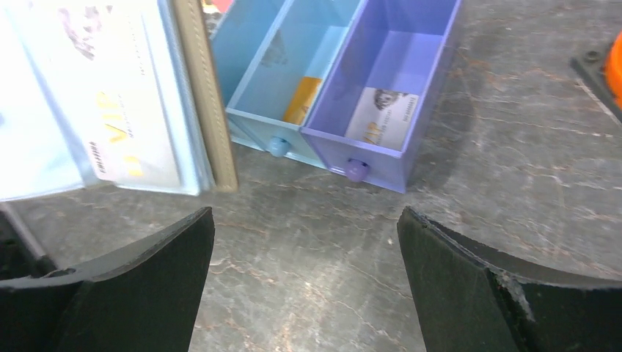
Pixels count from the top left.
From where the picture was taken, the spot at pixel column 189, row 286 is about 12 centimeters away.
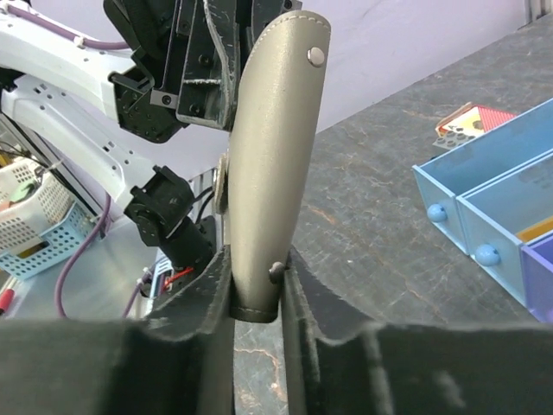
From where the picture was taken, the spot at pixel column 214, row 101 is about 22 centimeters away.
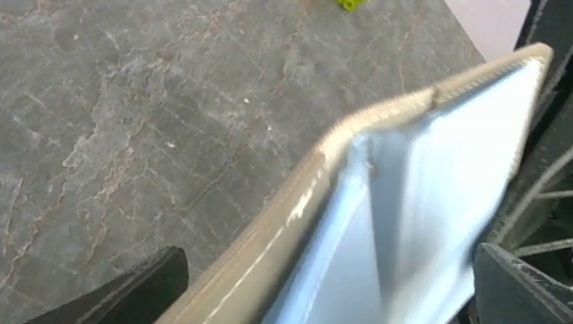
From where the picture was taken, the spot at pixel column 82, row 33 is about 30 centimeters away.
